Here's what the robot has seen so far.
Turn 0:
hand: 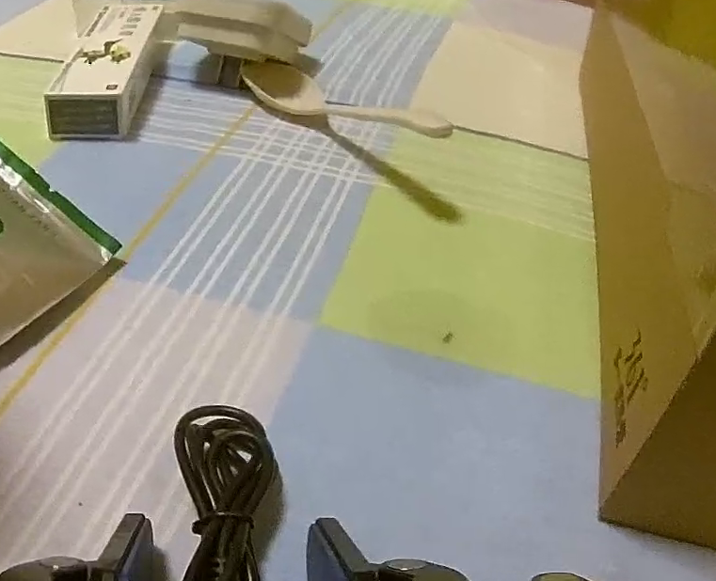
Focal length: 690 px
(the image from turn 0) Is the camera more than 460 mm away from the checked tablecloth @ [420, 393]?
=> No
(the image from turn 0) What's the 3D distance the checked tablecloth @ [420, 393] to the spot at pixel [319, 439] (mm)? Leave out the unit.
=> 37
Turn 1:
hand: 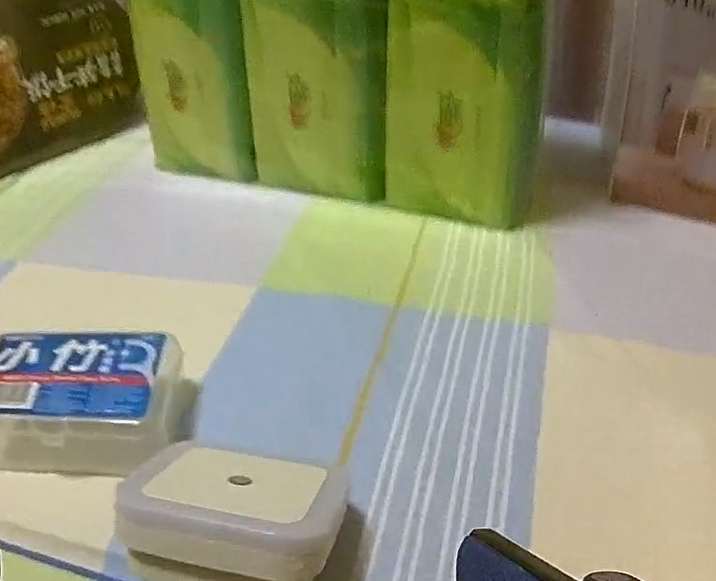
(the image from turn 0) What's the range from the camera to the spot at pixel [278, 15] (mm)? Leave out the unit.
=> 339
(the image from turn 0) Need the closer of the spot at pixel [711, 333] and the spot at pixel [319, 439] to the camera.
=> spot at pixel [711, 333]
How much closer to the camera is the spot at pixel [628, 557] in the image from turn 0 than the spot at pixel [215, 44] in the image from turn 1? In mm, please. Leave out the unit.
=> 219
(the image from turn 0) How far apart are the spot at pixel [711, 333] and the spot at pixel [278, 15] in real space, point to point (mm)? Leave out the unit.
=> 272
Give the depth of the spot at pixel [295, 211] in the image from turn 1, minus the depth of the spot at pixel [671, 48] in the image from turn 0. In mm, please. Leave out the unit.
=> 209
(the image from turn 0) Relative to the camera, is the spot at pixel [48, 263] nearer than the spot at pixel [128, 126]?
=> Yes
